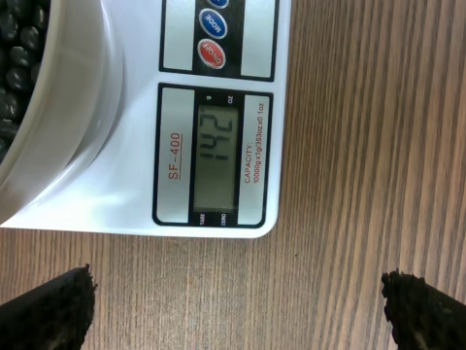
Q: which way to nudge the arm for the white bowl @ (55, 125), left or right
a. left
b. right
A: a. left
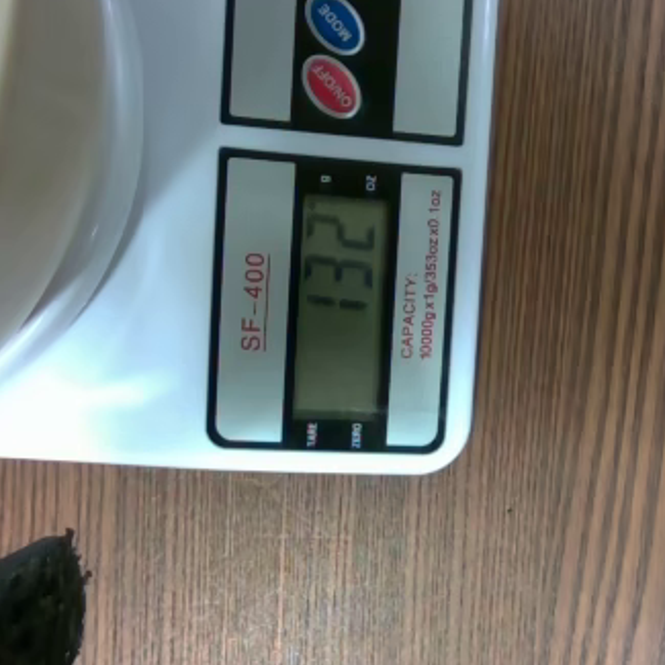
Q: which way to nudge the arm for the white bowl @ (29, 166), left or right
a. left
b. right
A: a. left
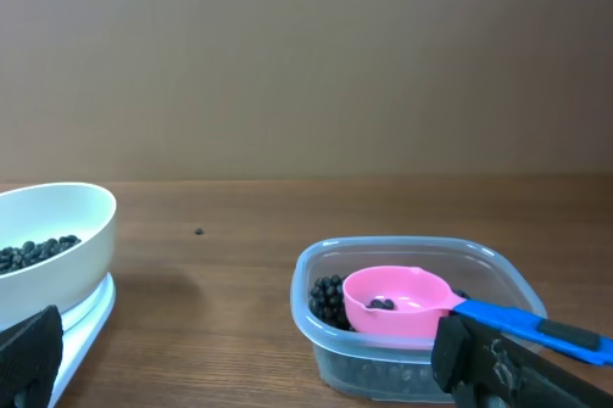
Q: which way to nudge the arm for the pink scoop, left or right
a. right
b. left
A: a. right
